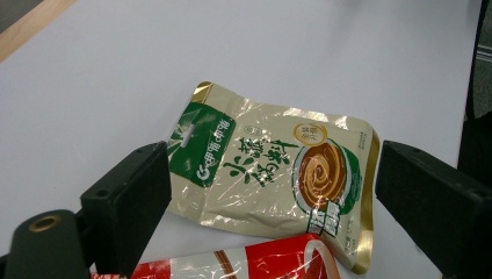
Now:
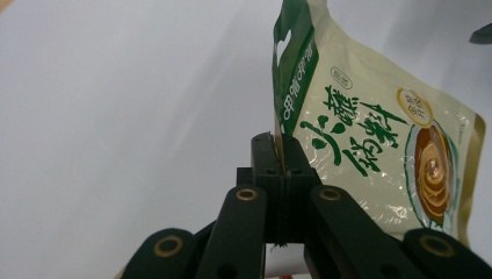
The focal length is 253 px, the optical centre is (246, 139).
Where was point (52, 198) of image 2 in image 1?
[37, 203]
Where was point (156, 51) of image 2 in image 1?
[130, 87]
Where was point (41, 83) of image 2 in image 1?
[35, 113]
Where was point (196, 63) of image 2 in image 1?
[161, 95]
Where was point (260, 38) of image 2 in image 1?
[212, 76]
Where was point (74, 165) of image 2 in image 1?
[57, 177]
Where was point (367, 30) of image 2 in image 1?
[292, 68]
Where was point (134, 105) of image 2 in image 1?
[109, 128]
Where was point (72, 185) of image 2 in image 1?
[54, 192]
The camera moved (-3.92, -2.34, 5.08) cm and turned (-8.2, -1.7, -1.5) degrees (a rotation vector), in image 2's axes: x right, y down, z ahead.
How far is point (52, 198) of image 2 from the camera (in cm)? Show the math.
Same point in image 1: (37, 203)
Lens distortion: small
Corrected for the turn = (37, 203) rotated by (8.2, 1.7, 1.5) degrees = (53, 159)
Disparity in y = 159 - 198 = -39 px
Pixels from centre = 159 - 139 = 20 px
Depth = (focal length * move down - pixels from centre * move ahead) / disparity = (253 * (-2.34) - 20 * 5.08) / (-39) = (-592.02 - 101.6) / (-39) = -693.62 / (-39) = 17.8 cm
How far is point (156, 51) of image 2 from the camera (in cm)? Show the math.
Same point in image 1: (130, 87)
Lens distortion: small
Corrected for the turn = (130, 87) rotated by (8.2, 1.7, 1.5) degrees = (136, 46)
Disparity in x = 136 - 156 = -20 px
Pixels from centre = 136 - 246 = -110 px
Depth = (focal length * move right - pixels from centre * move ahead) / disparity = (253 * (-3.92) - (-110) * 5.08) / (-20) = (-991.76 - (-558.8)) / (-20) = -432.96 / (-20) = 21.6 cm
